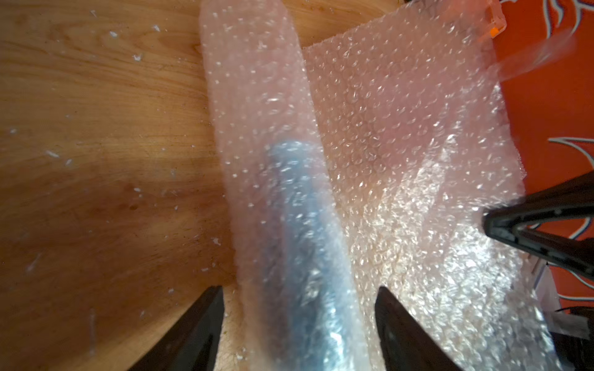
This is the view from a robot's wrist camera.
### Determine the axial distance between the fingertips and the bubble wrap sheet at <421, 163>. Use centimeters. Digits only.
7.6

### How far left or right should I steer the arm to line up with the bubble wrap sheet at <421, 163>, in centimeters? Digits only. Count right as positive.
8.7

